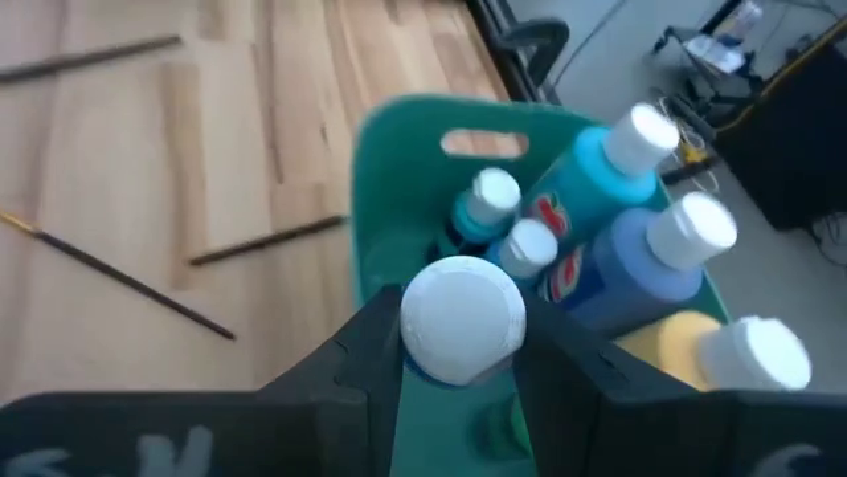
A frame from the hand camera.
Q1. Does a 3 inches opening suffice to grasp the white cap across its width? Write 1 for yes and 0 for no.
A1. 1

